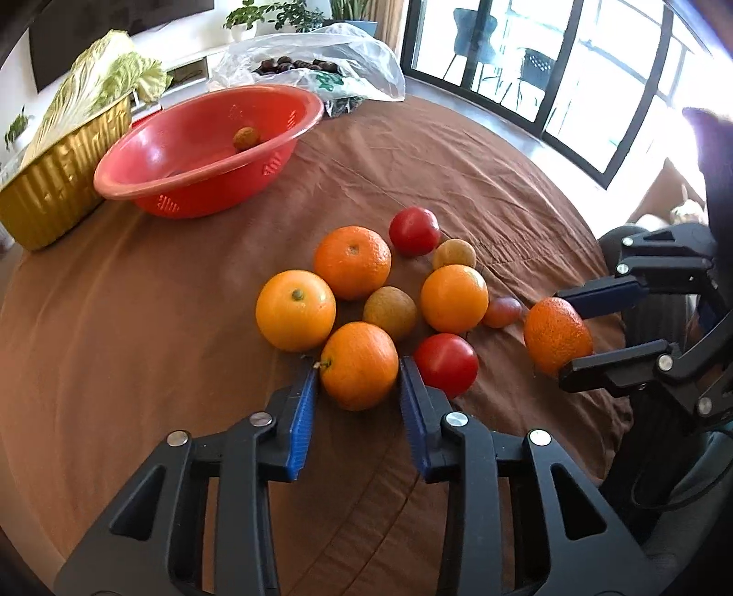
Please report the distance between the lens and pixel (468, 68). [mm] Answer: 1730 mm
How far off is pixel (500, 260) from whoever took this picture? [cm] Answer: 18.1 cm
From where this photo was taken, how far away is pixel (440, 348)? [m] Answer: 0.115 m
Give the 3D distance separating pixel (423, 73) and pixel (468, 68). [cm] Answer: 43.9 cm
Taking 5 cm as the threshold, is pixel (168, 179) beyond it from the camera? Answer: Yes
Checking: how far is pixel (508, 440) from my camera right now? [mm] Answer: 68 mm
